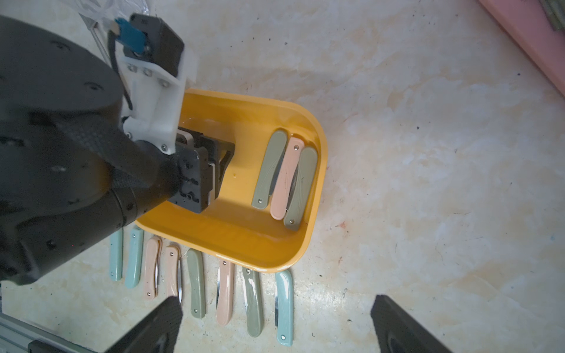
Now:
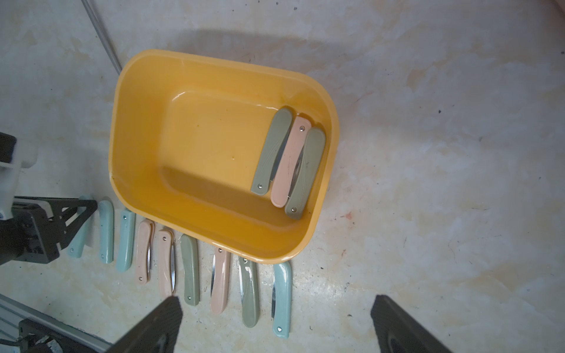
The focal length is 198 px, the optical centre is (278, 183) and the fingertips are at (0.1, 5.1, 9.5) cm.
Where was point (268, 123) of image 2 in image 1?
[265, 143]
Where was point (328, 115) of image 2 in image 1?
[317, 135]
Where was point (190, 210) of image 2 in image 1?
[196, 225]
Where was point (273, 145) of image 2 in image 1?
[270, 163]
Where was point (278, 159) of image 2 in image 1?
[276, 176]
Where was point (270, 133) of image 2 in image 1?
[267, 152]
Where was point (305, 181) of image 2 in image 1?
[301, 195]
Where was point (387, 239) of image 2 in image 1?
[380, 245]
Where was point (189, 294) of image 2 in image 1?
[196, 306]
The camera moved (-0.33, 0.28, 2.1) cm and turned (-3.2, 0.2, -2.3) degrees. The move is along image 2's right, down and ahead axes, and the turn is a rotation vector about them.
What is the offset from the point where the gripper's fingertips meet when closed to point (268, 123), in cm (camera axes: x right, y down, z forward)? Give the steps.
In image 1: (265, 143)
Lens distortion: small
Without the rotation = (265, 143) rotated by (3.2, -0.2, 2.3) degrees = (266, 131)
Disparity in y = 131 − 123 = 8 px, too small to triangulate
Depth by eye ≈ 23.9 cm
Right of the camera ≈ -1.3 cm
Down from the camera ≈ -6.8 cm
Offset = (right, down, depth) − fingertips = (-1.3, -6.8, 23.9) − (0.1, 5.1, 9.5) = (-1.4, -11.9, 14.4) cm
Is that point where the fingertips would close? no
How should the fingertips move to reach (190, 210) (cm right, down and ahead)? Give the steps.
In image 1: (196, 225)
Lens distortion: small
Without the rotation = (196, 225) rotated by (3.2, -0.2, 2.3) degrees = (195, 210)
Disparity in x = 195 − 190 = 5 px, too small to triangulate
Depth by eye ≈ 24.3 cm
Right of the camera ≈ -10.8 cm
Down from the camera ≈ 3.0 cm
Offset = (right, down, depth) − fingertips = (-10.8, 3.0, 24.3) − (0.1, 5.1, 9.5) = (-10.9, -2.1, 14.8) cm
Is that point where the fingertips would close? no
